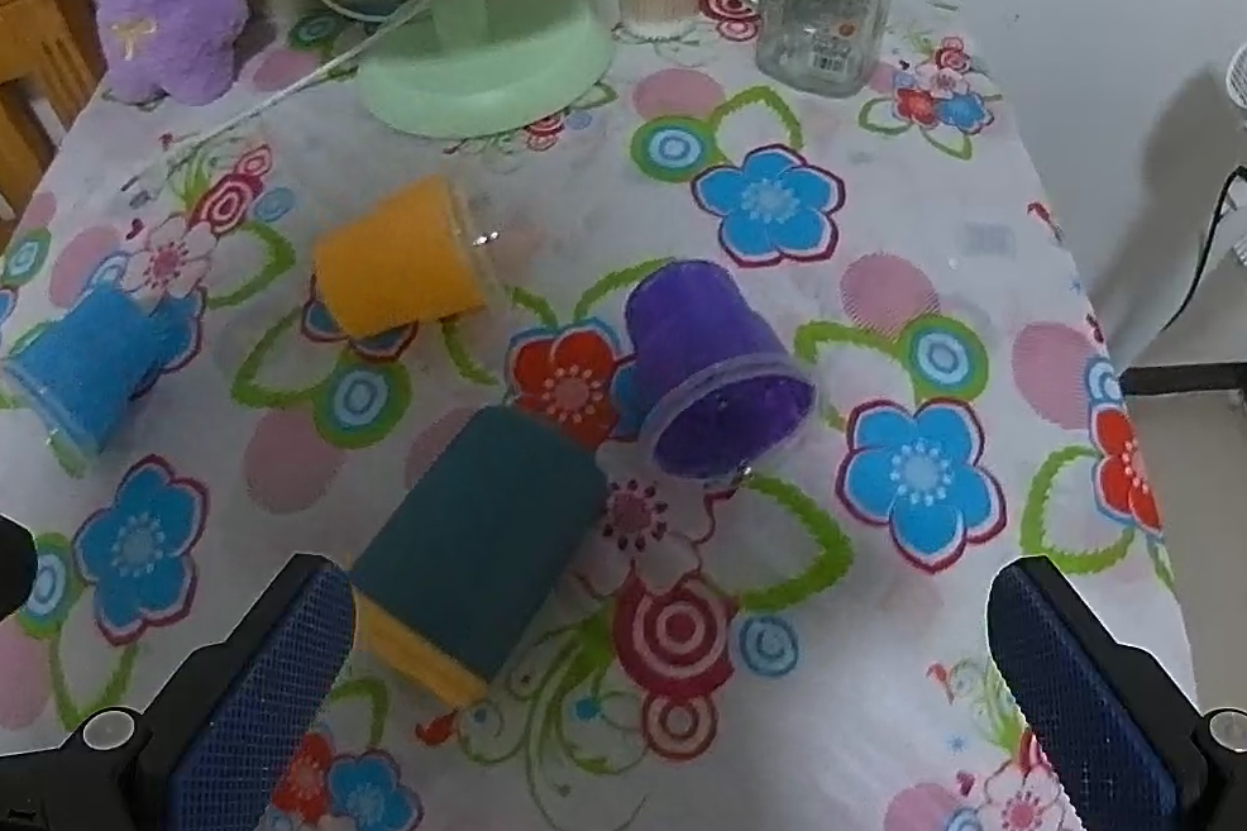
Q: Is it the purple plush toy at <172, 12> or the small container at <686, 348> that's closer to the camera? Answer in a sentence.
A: Of the purple plush toy at <172, 12> and the small container at <686, 348>, nearest the camera position is the small container.
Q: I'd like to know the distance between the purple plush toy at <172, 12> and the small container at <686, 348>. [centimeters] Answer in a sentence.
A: The purple plush toy at <172, 12> and the small container at <686, 348> are 44.1 centimeters apart.
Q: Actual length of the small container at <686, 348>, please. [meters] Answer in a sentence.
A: Along its longest axis, the small container at <686, 348> measures 0.090 meters.
